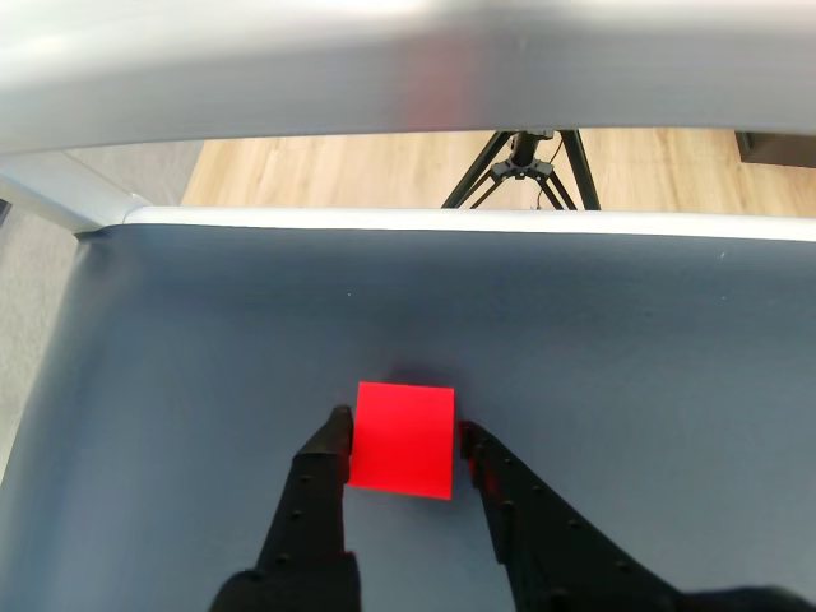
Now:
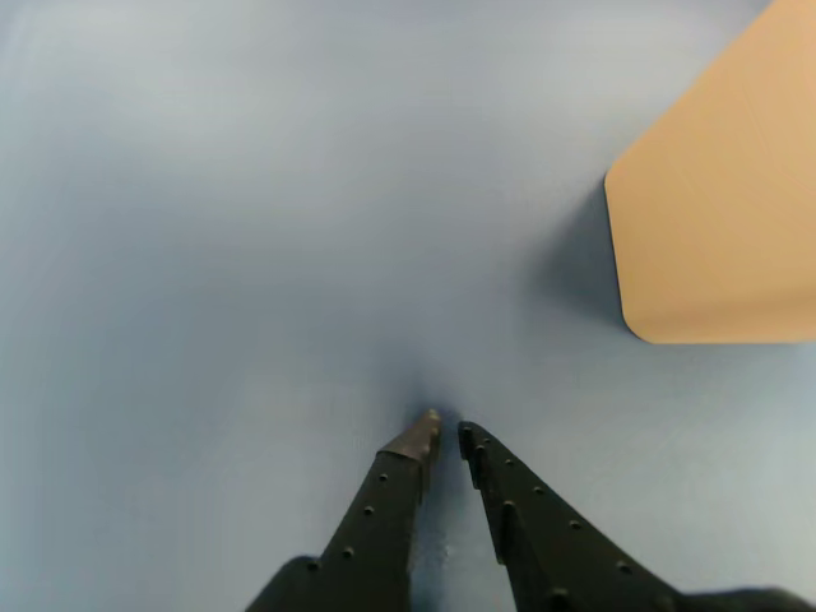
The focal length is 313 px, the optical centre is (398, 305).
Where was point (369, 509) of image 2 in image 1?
on the gripper
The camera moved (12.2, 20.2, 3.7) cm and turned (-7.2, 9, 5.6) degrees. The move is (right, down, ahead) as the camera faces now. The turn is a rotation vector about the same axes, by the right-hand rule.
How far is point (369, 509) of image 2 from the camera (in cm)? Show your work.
Match in image 1: it moves with the camera, so can't triangulate
Depth ~ 7.5 cm
